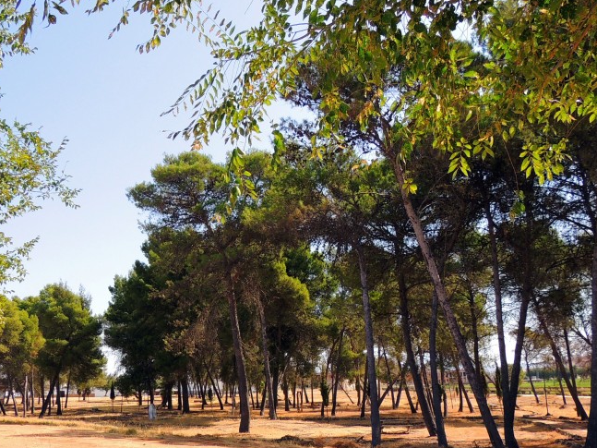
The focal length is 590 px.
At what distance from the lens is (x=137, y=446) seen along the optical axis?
17829 millimetres

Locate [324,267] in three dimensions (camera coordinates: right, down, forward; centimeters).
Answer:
(163, 285, 3859)

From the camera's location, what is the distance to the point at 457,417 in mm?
39877

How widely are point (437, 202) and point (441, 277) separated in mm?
2278

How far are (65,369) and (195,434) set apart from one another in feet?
92.7

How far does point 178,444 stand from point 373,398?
657 cm

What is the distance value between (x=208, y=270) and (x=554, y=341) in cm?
1653

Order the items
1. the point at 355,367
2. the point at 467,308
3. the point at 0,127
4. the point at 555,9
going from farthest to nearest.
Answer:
the point at 355,367, the point at 467,308, the point at 0,127, the point at 555,9

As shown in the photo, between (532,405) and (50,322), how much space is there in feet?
144

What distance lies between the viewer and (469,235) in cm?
2074

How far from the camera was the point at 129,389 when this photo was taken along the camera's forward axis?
45161 mm

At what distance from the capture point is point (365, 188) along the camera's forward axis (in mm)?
19641

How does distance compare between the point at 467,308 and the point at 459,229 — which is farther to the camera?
the point at 467,308

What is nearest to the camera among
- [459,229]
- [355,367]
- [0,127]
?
[0,127]

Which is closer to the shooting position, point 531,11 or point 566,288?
point 531,11

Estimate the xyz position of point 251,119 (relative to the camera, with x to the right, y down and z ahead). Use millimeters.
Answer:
(-293, -634, 3665)

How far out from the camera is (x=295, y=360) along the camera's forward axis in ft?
133

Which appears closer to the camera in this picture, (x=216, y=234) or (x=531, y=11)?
(x=531, y=11)

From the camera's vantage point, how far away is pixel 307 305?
34.6m

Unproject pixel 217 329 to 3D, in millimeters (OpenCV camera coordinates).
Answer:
(-3443, 4460, 24664)

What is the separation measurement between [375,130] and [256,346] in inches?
906

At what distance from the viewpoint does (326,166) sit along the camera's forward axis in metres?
19.5

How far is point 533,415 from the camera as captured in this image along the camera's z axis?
38798mm
